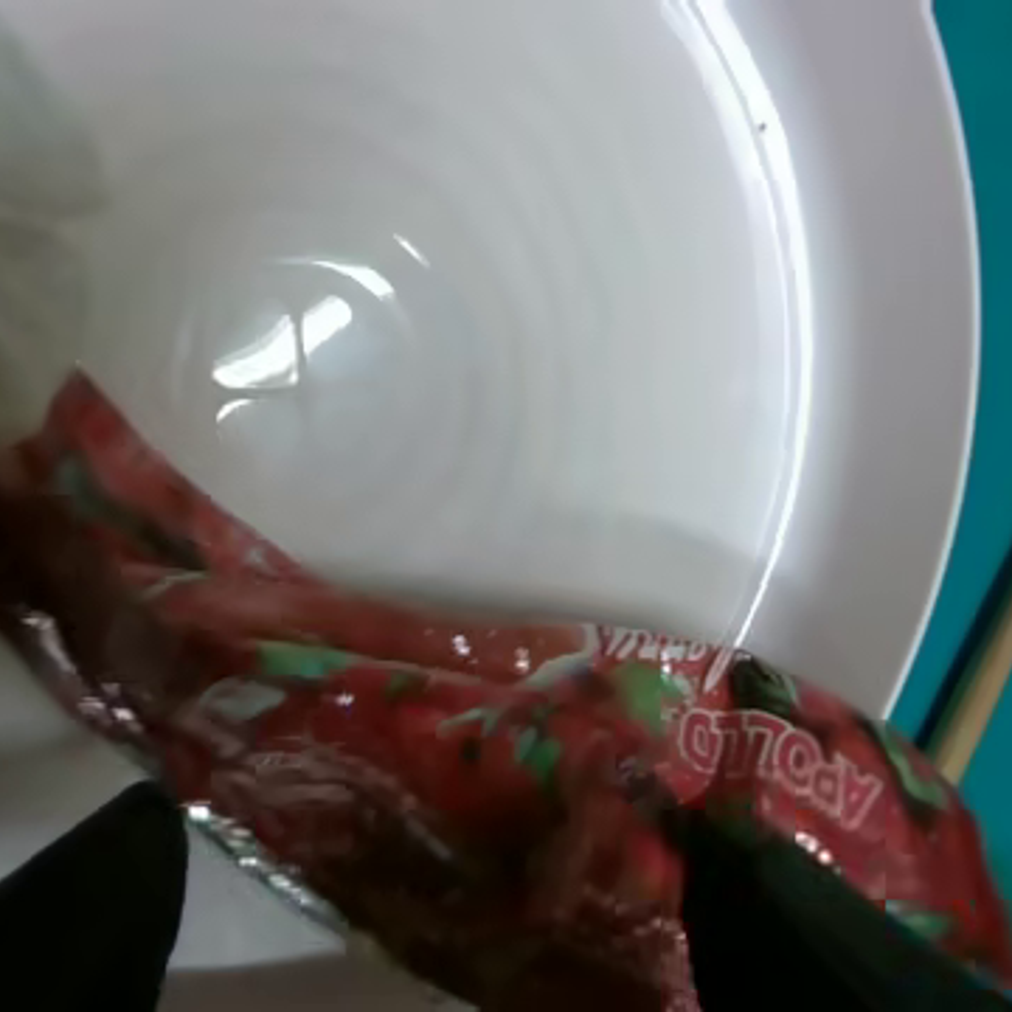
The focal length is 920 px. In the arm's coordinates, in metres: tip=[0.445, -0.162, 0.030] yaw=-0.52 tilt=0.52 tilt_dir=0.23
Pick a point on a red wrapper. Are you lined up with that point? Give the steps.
Red wrapper: at (439, 754)
Spot straight below the gripper: (429, 831)
Offset right in the picture ≈ 0.001 m
Offset up in the picture ≈ 0.008 m
Picture right, in the arm's axes = (cos(yaw), sin(yaw)) = (cos(-0.52), sin(-0.52)) = (0.868, -0.497)
Picture up, in the arm's axes = (-sin(yaw), cos(yaw)) = (0.497, 0.868)
Move = offset right × picture right + offset up × picture up = 0.001 × (0.868, -0.497) + 0.008 × (0.497, 0.868) = (0.005, 0.006) m
Goal = tip + move = (0.445, -0.162) + (0.005, 0.006) = (0.450, -0.156) m
Distance to move = √(0.005² + 0.006²) = 0.008 m
Lined up (within 0.02 m)? 0.008 < 0.02, so yes
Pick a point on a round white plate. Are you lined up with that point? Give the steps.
Round white plate: at (532, 251)
Spot straight below the gripper: (429, 831)
Offset right in the picture ≈ 0.024 m
Offset up in the picture ≈ 0.065 m
Picture right, in the arm's axes = (cos(yaw), sin(yaw)) = (cos(-0.52), sin(-0.52)) = (0.868, -0.497)
Picture up, in the arm's axes = (-sin(yaw), cos(yaw)) = (0.497, 0.868)
Move = offset right × picture right + offset up × picture up = 0.024 × (0.868, -0.497) + 0.065 × (0.497, 0.868) = (0.053, 0.044) m
Goal = tip + move = (0.445, -0.162) + (0.053, 0.044) = (0.498, -0.118) m
Distance to move = √(0.053² + 0.044²) = 0.069 m
Lined up (within 0.02 m)? 0.069 ≥ 0.02, so no
